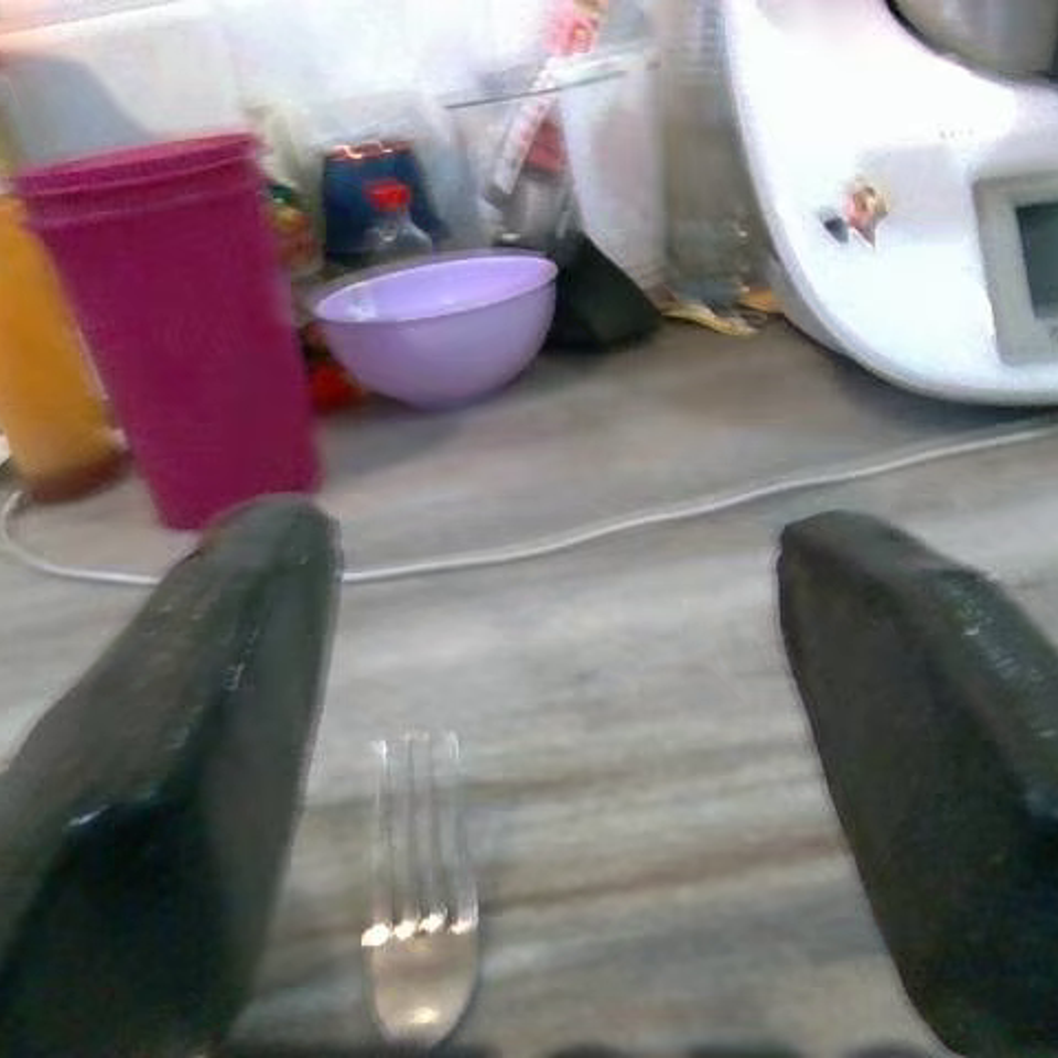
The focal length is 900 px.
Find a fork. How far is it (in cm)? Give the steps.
Position in the image: (424, 918)
Edge pixels: (373, 887), (477, 887)
Size in pixels = 477 - 373 = 104 px
True size ≈ 2.5 cm
Depth = focal length · true size / size in pixels = 900 · 2.5 / 104 = 21.6 cm
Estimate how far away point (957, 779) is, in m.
0.065
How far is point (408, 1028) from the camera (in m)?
0.176
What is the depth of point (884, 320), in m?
0.371
